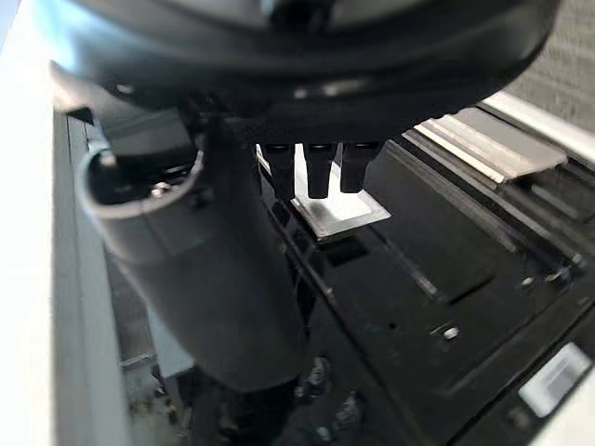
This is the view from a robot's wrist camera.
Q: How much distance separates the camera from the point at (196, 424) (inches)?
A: roughly 3.9 inches
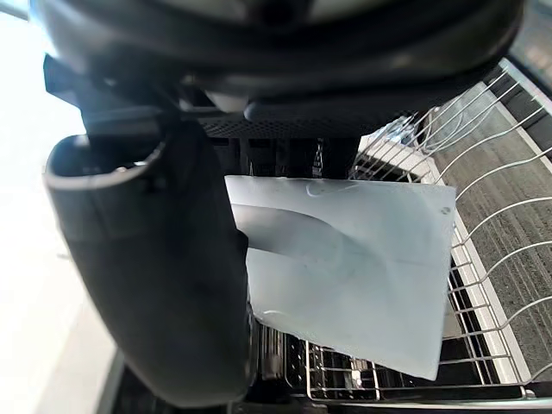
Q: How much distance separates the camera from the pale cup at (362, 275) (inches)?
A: roughly 3.6 inches
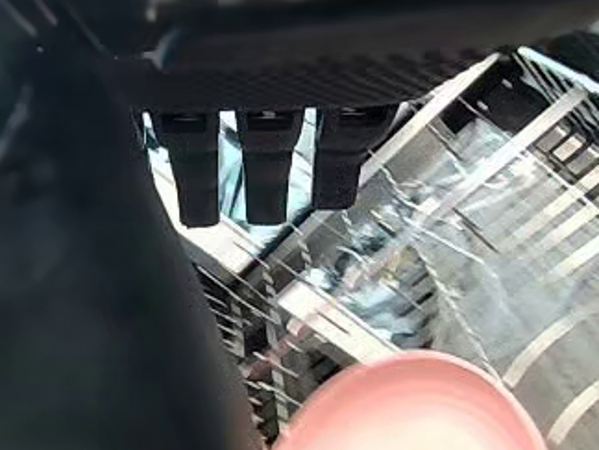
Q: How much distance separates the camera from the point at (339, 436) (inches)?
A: roughly 13.5 inches
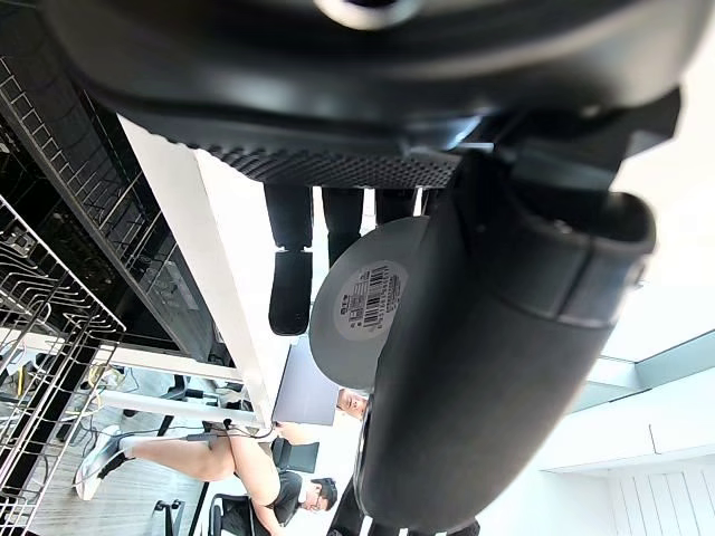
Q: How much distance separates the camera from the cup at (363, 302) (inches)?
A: roughly 4.7 inches
